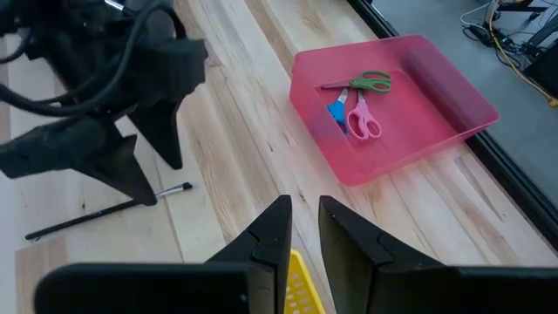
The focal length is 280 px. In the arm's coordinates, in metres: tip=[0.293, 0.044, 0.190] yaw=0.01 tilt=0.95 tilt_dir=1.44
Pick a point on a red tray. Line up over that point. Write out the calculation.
Red tray: pixel (453, 96)
Going straight down, the gripper lands at: (250, 289)
Gap right in the image: about 0.305 m
Gap up in the image: about 0.284 m
Image right, in the arm's axes = (cos(yaw), sin(yaw)) = (cos(0.01), sin(0.01)) = (1.000, 0.010)
Image up, in the arm's axes = (-sin(yaw), cos(yaw)) = (-0.010, 1.000)
Move = gap right * image right + gap up * image up = 0.305 * (1.000, 0.010) + 0.284 * (-0.010, 1.000) = (0.302, 0.287) m
New position = tip + move = (0.293, 0.044) + (0.302, 0.287) = (0.595, 0.331) m
Distance to move = sqrt(0.302^2 + 0.287^2) = 0.417 m
Lined up before the move (within 0.02 m)? 0.417 >= 0.02, so no
